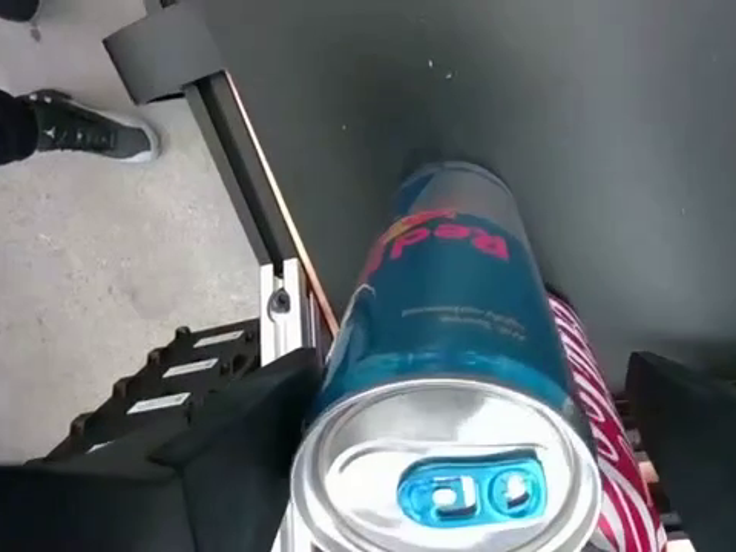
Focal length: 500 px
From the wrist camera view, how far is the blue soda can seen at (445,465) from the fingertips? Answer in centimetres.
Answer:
approx 3.6 cm
